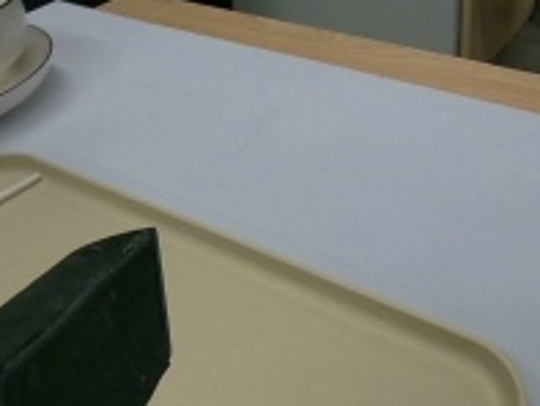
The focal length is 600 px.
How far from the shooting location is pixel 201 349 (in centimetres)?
28.4

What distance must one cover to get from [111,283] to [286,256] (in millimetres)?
250

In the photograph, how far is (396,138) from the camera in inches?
15.57

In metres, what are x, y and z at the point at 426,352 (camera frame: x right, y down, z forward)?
(0.070, 0.067, 0.259)

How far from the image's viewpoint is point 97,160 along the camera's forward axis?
1.406 ft

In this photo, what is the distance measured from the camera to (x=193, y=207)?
0.371m

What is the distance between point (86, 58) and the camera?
1.840ft

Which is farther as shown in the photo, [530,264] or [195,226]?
[195,226]

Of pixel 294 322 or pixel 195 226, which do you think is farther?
pixel 195 226

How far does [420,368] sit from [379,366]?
0.018m

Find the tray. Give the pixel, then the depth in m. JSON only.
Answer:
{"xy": [461, 379], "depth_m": 0.245}

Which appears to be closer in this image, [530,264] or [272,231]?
[530,264]

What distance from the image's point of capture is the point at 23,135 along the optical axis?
0.469m

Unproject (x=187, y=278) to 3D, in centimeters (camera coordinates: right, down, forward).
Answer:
(-4.1, 3.9, 32.2)

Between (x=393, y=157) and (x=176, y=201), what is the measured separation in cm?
13.7

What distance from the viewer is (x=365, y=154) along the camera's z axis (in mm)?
386

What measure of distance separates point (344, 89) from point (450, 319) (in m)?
0.236

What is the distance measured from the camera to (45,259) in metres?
0.353
